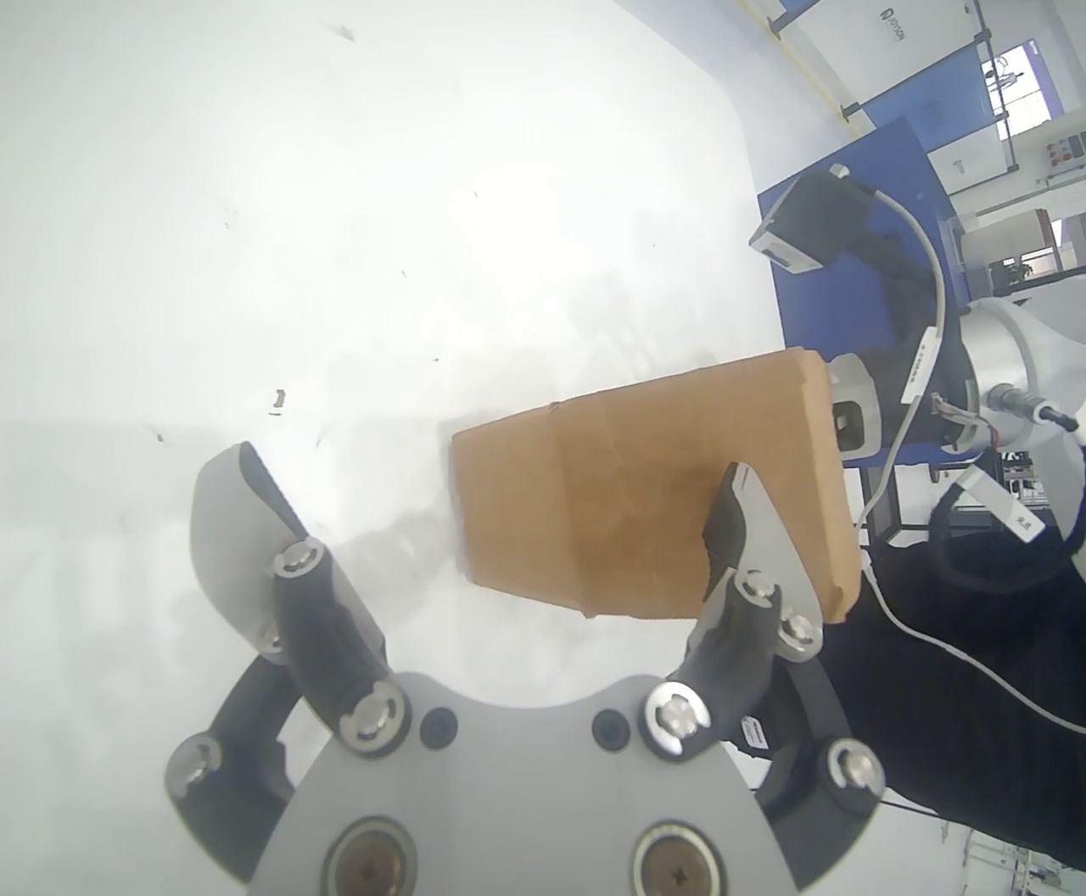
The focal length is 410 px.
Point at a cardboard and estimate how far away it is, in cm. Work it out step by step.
Pixel: (586, 499)
Endpoints: (467, 545), (843, 480)
Apparent size = √((843 − 467)² + (545 − 480)²) = 382 px
Physical size ≈ 15.3 cm
Distance from the camera = focal length × physical size ÷ apparent size = 410 × 15.3 ÷ 382 = 16.4 cm
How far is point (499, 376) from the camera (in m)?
0.238
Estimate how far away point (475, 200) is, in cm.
24.4
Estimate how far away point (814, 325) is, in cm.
51.2
